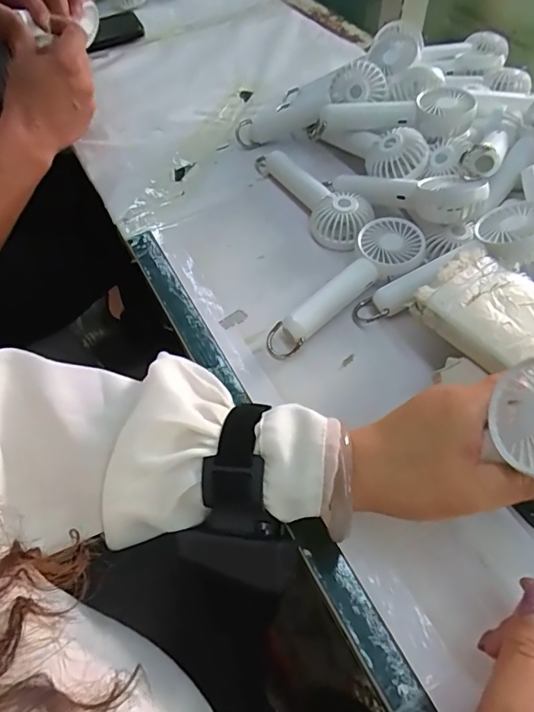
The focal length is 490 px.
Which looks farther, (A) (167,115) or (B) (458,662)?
(A) (167,115)

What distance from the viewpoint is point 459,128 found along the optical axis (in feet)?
1.565

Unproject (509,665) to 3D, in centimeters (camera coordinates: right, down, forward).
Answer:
(10.9, 14.0, 22.1)

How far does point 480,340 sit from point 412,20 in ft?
1.522

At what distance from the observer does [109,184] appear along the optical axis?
0.520 m

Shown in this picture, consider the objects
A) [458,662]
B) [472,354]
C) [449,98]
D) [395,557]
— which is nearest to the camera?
[458,662]

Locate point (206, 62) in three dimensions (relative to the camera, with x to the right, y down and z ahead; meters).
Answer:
(-0.083, -0.404, 0.673)

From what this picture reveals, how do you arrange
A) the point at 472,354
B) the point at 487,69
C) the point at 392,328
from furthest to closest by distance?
1. the point at 487,69
2. the point at 392,328
3. the point at 472,354

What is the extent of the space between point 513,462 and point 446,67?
1.787ft

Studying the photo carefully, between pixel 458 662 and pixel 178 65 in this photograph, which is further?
pixel 178 65

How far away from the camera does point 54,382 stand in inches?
11.15

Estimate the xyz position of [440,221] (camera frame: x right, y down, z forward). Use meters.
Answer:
(0.149, -0.116, 0.421)

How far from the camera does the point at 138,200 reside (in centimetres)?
50.6

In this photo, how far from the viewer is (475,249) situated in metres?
0.379

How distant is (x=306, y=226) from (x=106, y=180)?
0.745 feet

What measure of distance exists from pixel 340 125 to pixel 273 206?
0.108 m

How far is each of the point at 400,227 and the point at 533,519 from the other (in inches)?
9.88

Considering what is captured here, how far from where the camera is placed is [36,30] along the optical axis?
551 millimetres

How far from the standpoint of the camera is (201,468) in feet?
0.902

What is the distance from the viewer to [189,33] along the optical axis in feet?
2.412

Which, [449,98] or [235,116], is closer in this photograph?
[449,98]

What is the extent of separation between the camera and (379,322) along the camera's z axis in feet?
1.314

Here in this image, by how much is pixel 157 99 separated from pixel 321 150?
23.2 cm
